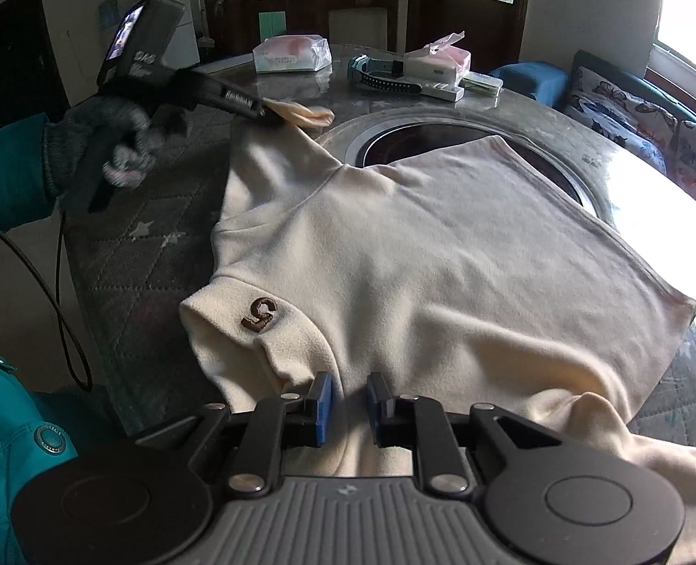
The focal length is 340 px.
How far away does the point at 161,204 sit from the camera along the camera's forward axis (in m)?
0.287

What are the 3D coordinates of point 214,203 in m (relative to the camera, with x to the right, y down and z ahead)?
(-0.116, -0.070, 0.281)

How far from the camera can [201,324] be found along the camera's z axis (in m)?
0.159

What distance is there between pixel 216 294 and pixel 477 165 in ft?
0.927

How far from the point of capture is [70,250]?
25.5 centimetres

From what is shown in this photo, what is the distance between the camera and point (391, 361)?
16.6 centimetres

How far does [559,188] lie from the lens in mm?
299

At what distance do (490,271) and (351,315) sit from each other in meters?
0.103

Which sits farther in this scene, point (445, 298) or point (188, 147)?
point (188, 147)

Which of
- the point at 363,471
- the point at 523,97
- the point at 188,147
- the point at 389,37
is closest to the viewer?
the point at 363,471

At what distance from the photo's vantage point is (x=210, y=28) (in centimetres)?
326.9

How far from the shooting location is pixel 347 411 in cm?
14.3

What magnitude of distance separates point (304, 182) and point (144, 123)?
0.143 meters

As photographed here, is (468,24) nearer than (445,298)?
No

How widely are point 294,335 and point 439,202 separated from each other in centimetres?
18.5

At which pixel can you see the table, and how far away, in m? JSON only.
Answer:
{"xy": [153, 257], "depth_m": 0.241}

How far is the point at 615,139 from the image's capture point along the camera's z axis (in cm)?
112.7

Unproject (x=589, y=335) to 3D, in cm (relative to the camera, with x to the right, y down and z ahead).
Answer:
(15.6, 3.2, 18.0)
